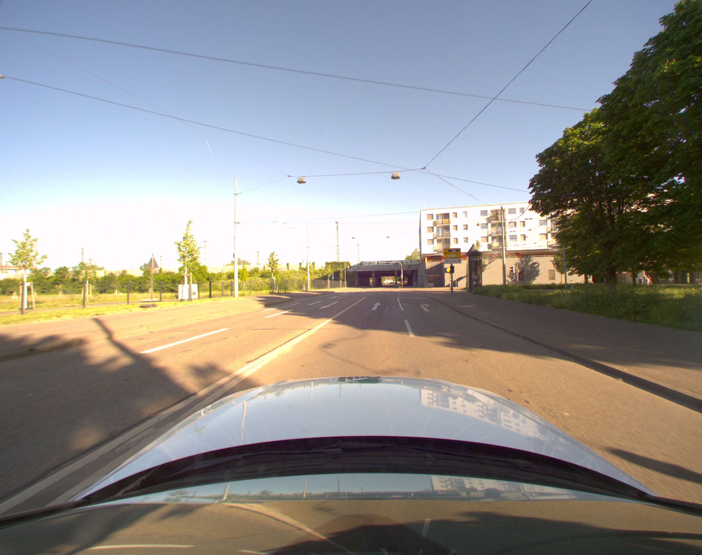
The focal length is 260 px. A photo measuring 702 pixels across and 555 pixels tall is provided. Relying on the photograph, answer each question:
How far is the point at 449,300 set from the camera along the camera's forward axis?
19.7 metres

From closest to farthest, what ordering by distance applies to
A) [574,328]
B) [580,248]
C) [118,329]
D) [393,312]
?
[574,328] < [118,329] < [393,312] < [580,248]

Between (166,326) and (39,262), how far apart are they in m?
20.3

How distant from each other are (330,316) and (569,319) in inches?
340

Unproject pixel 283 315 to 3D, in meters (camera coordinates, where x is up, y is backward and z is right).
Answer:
(-1.81, -12.18, -3.34)

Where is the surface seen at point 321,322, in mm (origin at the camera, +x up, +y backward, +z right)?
(-1663, -9480, -1259)

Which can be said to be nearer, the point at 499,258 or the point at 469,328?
the point at 469,328

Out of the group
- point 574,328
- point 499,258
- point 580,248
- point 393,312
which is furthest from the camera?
point 499,258

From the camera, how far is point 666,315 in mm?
7730

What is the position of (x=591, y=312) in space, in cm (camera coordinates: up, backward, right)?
(-140, -1021, 917)

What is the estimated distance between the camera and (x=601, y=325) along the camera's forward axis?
25.0 feet

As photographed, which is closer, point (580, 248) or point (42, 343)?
point (42, 343)

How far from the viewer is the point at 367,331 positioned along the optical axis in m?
7.73

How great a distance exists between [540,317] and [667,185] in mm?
10740

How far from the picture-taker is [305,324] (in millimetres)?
9190

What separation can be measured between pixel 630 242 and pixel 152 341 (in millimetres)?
23822

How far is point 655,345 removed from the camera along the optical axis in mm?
5418

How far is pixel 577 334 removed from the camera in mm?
6694

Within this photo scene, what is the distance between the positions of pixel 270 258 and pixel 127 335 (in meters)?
25.5

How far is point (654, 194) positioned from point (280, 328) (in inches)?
946

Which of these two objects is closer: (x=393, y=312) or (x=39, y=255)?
(x=393, y=312)

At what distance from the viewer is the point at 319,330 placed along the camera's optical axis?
798 centimetres

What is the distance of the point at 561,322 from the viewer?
27.8 ft
